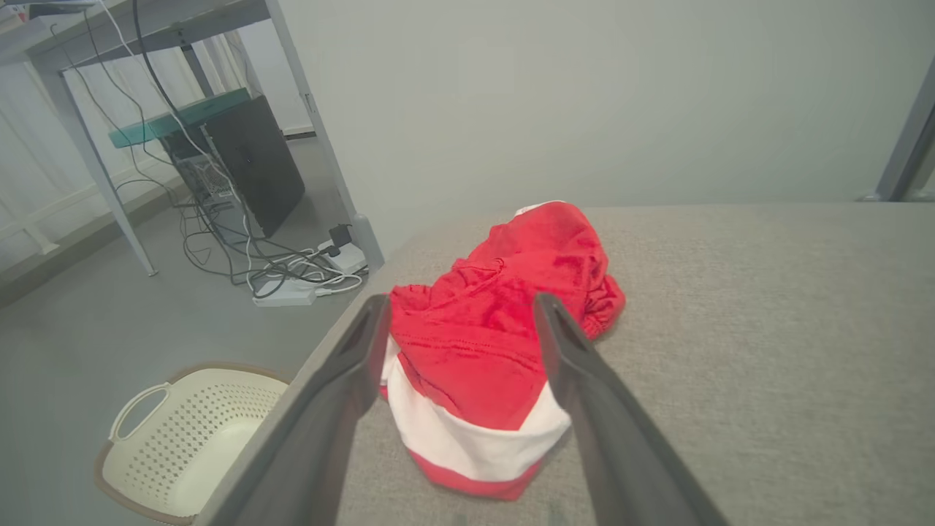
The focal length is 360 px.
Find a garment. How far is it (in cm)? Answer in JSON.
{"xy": [497, 344], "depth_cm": 22.3}
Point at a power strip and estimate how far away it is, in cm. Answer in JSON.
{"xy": [293, 286], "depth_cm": 110.0}
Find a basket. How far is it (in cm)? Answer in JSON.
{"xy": [182, 437], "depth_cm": 65.8}
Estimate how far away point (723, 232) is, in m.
0.322
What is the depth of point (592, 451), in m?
0.067
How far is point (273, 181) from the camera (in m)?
1.615
